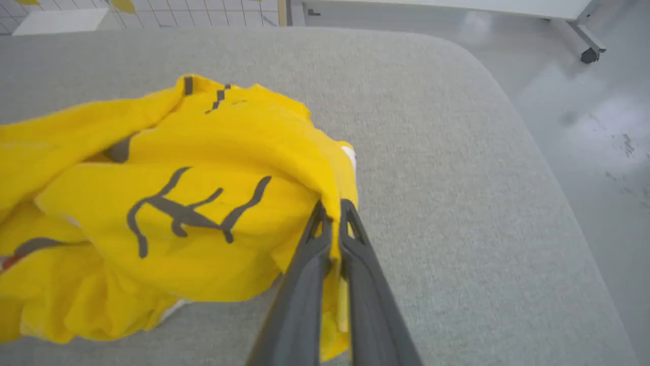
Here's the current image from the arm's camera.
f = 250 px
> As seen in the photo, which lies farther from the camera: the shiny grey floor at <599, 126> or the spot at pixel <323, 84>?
the shiny grey floor at <599, 126>
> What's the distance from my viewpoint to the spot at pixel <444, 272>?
approximately 17.6 cm
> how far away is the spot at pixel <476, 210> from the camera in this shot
approximately 20.5 cm
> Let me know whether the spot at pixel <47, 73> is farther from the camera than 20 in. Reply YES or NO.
NO
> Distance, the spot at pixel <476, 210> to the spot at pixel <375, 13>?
approximately 95.1 cm
